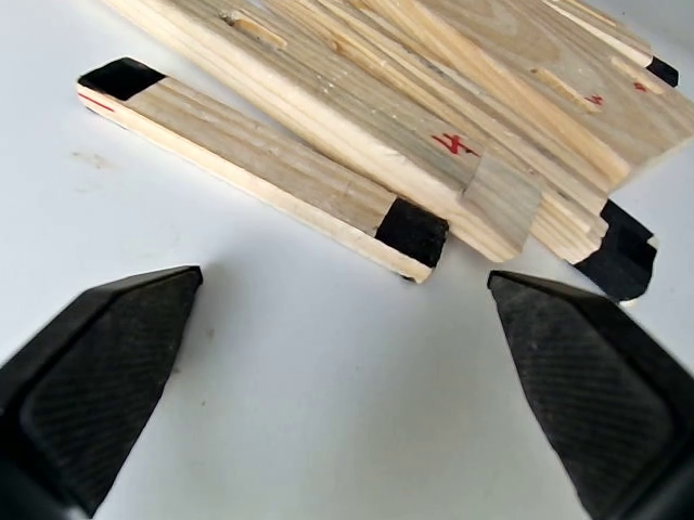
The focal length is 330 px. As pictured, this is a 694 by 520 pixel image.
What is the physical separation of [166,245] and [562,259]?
5.62 inches

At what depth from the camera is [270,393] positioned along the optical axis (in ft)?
0.291

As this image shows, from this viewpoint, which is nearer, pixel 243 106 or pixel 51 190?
pixel 51 190

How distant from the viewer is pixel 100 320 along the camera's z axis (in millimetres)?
61

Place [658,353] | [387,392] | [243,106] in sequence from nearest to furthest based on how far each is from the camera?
[658,353] → [387,392] → [243,106]

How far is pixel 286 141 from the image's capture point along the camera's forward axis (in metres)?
0.110

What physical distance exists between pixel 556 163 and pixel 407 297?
0.090m

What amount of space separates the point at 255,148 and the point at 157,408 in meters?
0.079

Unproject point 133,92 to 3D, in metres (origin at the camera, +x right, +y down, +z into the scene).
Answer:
(-0.068, -0.057, 0.107)

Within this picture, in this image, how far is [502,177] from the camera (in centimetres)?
11.6

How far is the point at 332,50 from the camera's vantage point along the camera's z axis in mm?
132

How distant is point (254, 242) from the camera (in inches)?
4.13

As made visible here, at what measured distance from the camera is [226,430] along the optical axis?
0.083 metres

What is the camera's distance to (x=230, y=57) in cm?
11.3

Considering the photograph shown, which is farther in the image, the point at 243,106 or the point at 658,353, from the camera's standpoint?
the point at 243,106

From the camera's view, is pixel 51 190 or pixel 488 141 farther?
pixel 488 141

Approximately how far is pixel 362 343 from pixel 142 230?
0.244 feet

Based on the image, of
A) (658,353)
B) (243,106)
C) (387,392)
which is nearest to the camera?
(658,353)

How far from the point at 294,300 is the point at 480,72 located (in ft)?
0.466

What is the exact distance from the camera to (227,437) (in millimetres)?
82

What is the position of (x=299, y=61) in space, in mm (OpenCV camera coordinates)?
(-16, -74, 117)

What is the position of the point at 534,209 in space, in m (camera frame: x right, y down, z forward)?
(0.065, -0.020, 0.113)

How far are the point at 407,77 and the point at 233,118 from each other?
0.072 metres
